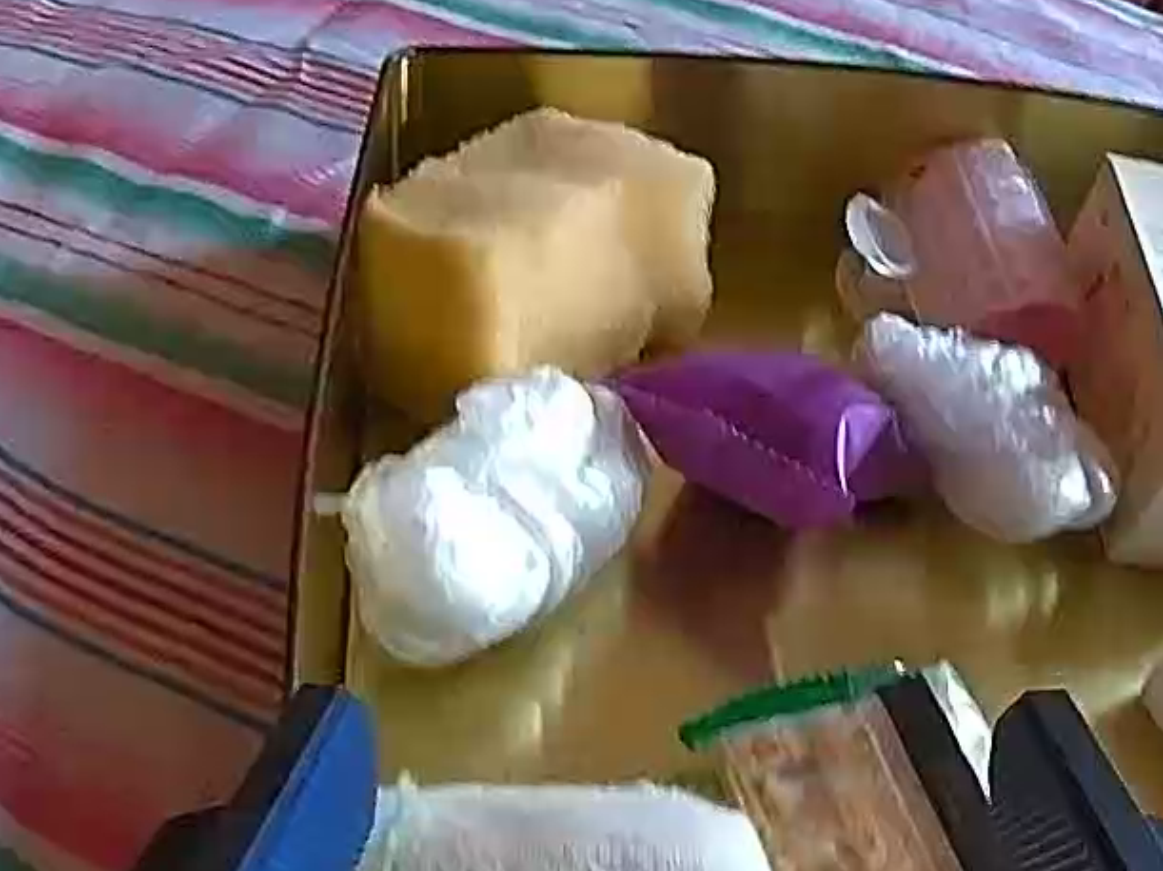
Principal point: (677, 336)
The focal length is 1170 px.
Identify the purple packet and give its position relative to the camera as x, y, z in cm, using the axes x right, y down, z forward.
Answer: (1.9, 0.7, 22.9)
